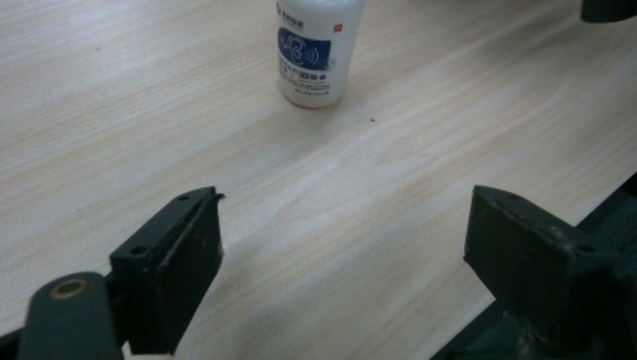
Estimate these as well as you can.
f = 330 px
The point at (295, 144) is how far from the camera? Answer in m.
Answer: Depth: 0.137 m.
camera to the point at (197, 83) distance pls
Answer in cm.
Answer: I'd estimate 14.7 cm.
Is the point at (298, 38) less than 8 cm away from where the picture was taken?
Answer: no
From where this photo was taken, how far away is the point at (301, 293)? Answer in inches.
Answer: Its depth is about 4.4 in.
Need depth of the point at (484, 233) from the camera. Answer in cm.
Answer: The depth is 8.4 cm.
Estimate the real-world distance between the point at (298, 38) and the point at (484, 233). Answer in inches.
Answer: It's about 3.4 in.
